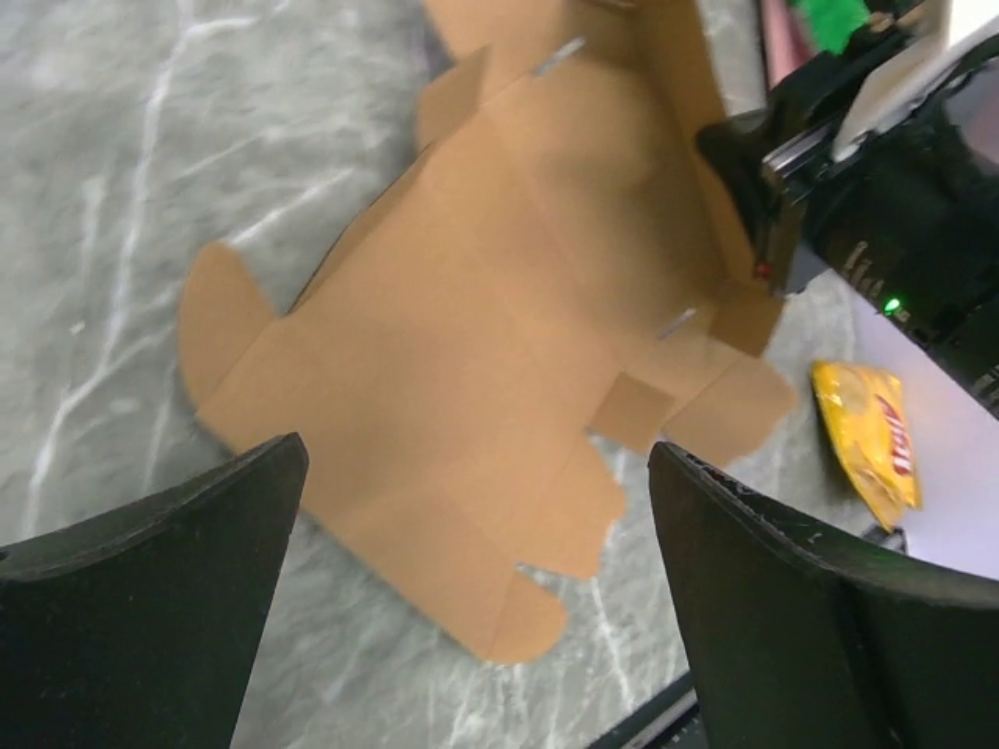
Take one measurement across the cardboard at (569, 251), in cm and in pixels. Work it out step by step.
Physical size ≈ 26.1 cm
Edge pixels: (322, 524), (714, 91)
Size in the image = √((714 − 322)² + (524 − 91)²) = 584 px
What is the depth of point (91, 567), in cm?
7.3
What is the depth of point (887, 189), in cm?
20.0
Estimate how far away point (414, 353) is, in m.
0.28
